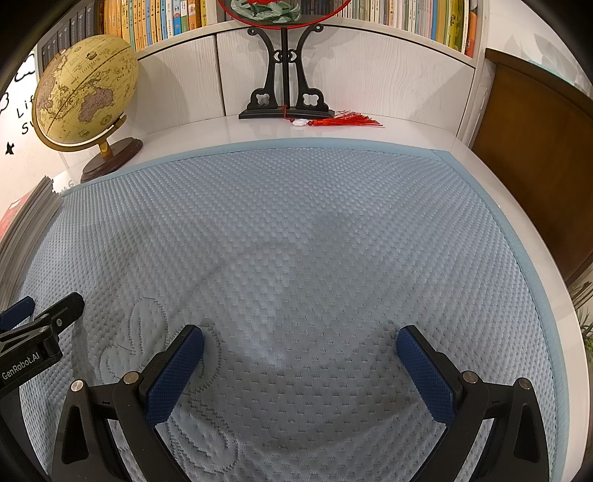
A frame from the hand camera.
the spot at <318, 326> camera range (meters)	0.11
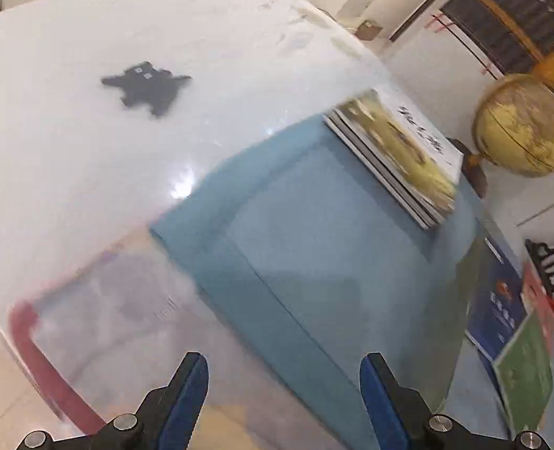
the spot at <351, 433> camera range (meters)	0.19
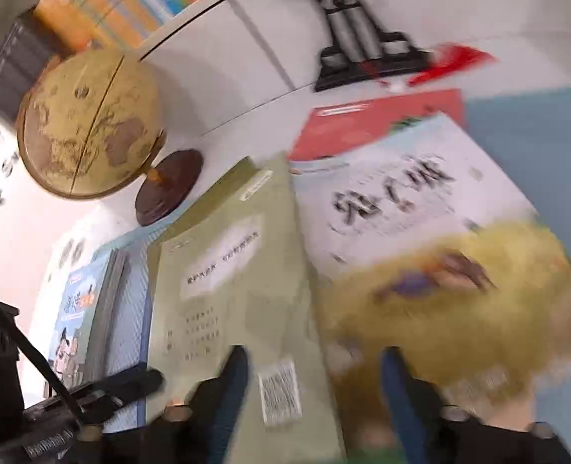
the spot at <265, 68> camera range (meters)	0.37
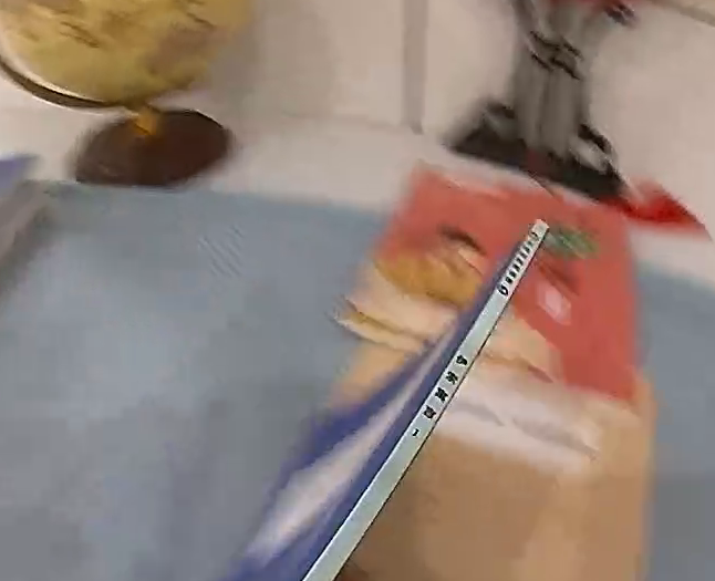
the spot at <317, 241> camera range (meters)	0.45
